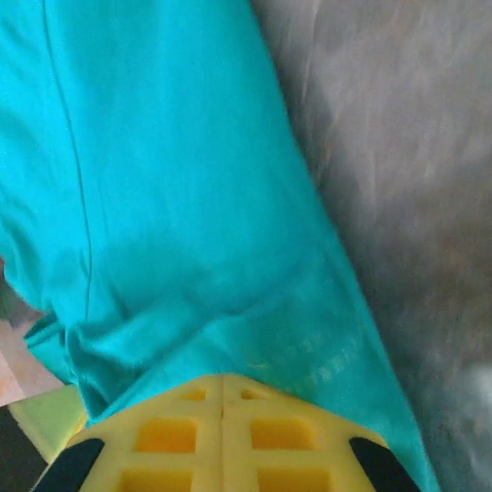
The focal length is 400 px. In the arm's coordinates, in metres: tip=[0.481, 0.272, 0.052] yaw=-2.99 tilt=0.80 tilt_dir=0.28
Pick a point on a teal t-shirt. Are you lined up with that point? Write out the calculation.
Teal t-shirt: pixel (170, 205)
Going straight down, the gripper lands at: (253, 370)
Offset right in the image ≈ -0.037 m
Offset up in the image ≈ 0.030 m
Image right, in the arm's axes = (cos(yaw), sin(yaw)) = (cos(-2.99), sin(-2.99)) = (-0.989, -0.151)
Image up, in the arm's axes = (-sin(yaw), cos(yaw)) = (0.151, -0.989)
Move = offset right * image right + offset up * image up = -0.037 * (-0.989, -0.151) + 0.030 * (0.151, -0.989) = (0.041, -0.024) m
New position = tip + move = (0.481, 0.272) + (0.041, -0.024) = (0.522, 0.248) m
Length of the move = sqrt(0.041^2 + (-0.024)^2) = 0.048 m
Lined up (within 0.02 m)? 0.048 >= 0.02, so no
